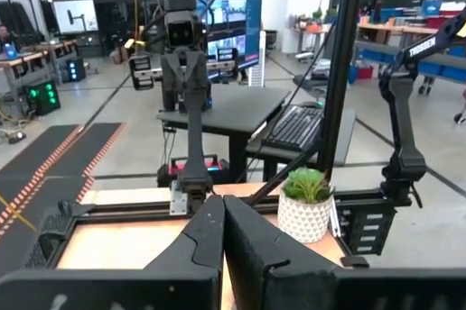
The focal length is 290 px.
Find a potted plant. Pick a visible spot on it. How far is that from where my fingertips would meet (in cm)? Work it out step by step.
Where the fingertips would meet: at (222, 213), depth ≈ 11.0 cm
Potted plant: at (306, 195), depth ≈ 74.4 cm
Forward = object depth - fingertip depth = 74.4 - 11.0 = 63.4 cm
Right of the fingertips ≈ 27.2 cm
Down from the fingertips ≈ 6.4 cm
Straight-line distance = √(forward² + right² + down²) = √(63.4² + 27.2² + 6.4²) = 69.3 cm
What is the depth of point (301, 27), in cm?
585.7
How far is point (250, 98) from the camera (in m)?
1.491
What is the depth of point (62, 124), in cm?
424.9
